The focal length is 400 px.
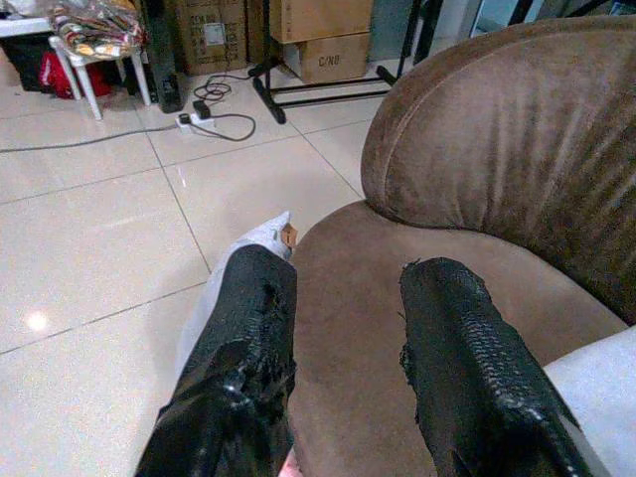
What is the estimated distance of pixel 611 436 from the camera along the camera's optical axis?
1.091ft

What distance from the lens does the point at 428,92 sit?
0.60 metres

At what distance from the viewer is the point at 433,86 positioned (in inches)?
23.70

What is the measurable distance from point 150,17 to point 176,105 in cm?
32.9

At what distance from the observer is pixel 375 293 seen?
571mm

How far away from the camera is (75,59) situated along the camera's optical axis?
1.40 meters

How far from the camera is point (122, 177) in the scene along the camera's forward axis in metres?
1.33

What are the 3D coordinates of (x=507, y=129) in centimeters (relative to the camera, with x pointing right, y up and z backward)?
(28.4, 16.3, -61.1)

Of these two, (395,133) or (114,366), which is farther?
(114,366)

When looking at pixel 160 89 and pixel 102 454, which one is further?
pixel 160 89

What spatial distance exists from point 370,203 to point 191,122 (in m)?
1.06

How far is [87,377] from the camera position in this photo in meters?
0.87

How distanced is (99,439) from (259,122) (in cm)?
121.7

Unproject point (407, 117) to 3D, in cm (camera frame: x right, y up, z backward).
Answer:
(13.4, 18.2, -61.5)

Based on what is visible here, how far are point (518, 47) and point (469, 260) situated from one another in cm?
32.9

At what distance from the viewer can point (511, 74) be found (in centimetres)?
59.0

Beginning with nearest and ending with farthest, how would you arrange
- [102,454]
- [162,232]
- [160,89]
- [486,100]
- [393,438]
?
[393,438] → [486,100] → [102,454] → [162,232] → [160,89]

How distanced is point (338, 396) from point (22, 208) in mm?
1205

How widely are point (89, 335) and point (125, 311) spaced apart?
0.09 metres

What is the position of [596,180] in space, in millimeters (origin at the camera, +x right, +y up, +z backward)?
(406, 83, -591)

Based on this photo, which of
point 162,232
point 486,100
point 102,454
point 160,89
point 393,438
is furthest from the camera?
point 160,89

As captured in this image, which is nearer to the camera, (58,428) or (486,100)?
(486,100)

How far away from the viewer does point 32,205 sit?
121.3 centimetres
